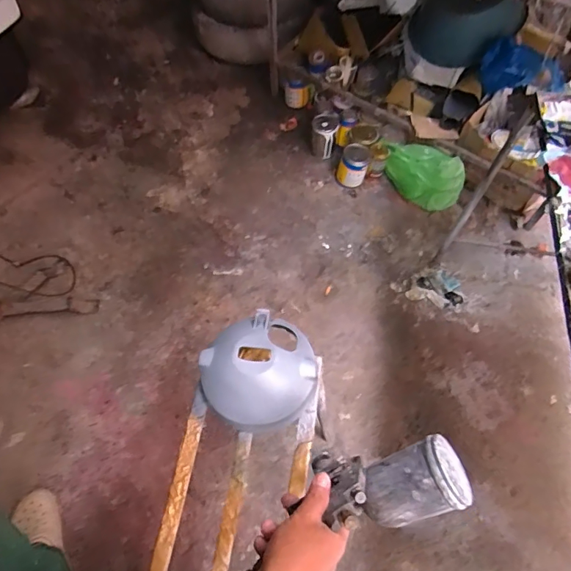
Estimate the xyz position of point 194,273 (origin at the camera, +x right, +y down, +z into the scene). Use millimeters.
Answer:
(-303, -40, 1502)

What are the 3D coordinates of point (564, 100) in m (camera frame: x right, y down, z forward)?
(0.591, -0.392, 0.955)

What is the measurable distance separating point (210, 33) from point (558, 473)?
198.6 cm

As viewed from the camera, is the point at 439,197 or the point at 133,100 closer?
the point at 439,197

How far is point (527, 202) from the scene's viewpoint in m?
1.581

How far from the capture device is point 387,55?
1.782 metres

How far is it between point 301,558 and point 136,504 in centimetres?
93.0

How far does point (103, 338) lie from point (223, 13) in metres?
1.377

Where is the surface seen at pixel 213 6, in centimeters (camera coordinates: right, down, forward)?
(-29.4, -114.5, 186.1)

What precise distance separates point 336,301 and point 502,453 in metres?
0.637

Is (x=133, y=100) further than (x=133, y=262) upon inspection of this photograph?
Yes

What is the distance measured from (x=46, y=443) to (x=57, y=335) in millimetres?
321

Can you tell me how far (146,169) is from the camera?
1.684 meters

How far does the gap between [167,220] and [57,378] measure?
2.034 ft

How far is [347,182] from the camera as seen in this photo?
1.686 meters

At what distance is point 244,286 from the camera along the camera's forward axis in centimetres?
148.9

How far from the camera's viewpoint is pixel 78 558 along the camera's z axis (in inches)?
44.48

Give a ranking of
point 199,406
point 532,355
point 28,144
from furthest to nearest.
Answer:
point 28,144 > point 532,355 > point 199,406

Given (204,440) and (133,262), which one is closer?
(204,440)

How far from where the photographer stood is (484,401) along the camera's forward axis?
4.297 ft

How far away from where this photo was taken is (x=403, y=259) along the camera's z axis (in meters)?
1.548

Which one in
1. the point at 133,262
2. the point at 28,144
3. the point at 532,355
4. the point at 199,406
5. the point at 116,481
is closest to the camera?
the point at 199,406

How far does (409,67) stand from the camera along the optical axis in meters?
1.678
